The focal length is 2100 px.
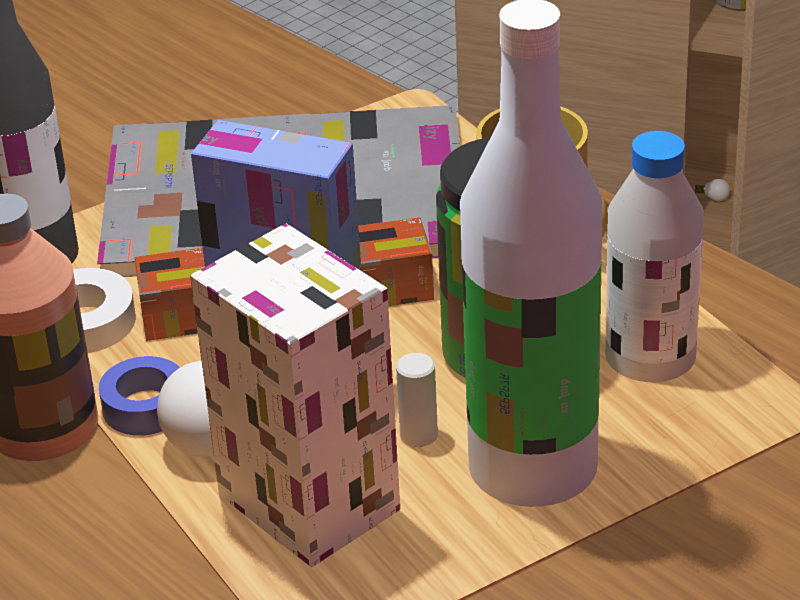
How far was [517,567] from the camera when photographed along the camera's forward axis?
1.166 metres

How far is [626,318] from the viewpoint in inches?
49.81

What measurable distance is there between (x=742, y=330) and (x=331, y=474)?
12.62 inches

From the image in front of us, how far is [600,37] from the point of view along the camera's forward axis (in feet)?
8.059

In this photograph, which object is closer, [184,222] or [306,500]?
[306,500]

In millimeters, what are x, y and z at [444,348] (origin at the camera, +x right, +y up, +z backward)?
(28, -30, -1299)

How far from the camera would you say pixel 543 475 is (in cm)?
119.0

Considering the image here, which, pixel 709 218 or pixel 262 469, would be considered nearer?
pixel 262 469

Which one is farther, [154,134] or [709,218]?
[709,218]

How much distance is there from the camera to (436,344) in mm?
1326

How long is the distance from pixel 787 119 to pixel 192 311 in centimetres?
107.5

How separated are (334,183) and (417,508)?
19.3 centimetres

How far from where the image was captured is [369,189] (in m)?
1.444

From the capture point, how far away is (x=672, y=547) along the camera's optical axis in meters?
1.176

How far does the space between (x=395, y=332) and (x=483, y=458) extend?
0.162 meters

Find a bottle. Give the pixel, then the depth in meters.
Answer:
[653,265], 1.233 meters

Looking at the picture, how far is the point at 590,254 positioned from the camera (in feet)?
3.654

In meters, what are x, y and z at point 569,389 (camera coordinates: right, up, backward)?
(0.093, -0.049, -1.157)
